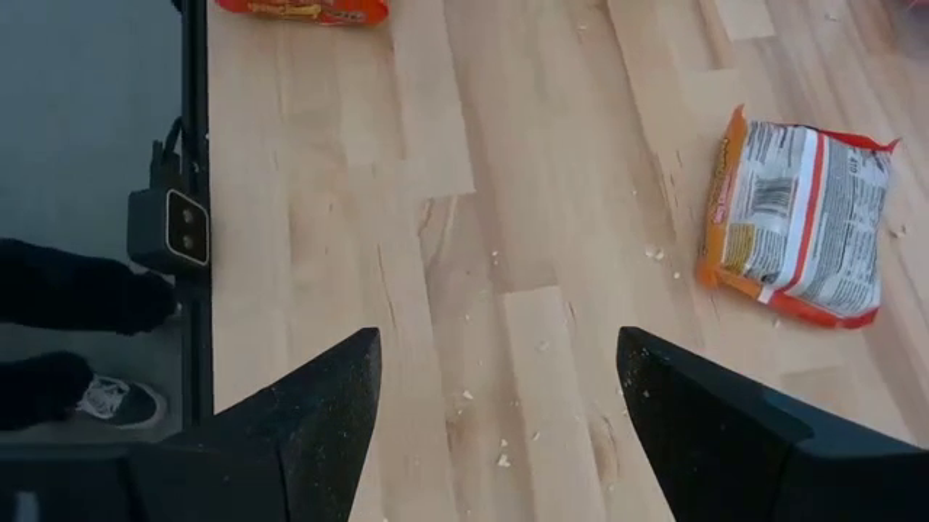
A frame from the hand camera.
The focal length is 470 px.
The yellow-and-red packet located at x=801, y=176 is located 31.6 centimetres from the end effector's fingertips.
